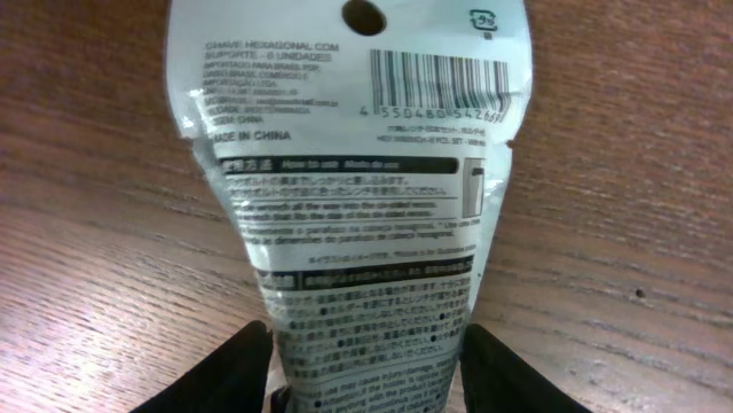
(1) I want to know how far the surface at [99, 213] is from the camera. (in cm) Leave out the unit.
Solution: 10.8
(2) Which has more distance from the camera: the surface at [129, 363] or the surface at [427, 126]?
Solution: surface at [129, 363]
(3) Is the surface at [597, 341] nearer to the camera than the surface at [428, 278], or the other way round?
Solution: surface at [428, 278]
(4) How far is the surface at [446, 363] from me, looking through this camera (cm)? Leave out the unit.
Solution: 8.1
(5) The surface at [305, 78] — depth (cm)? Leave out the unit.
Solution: 7.0
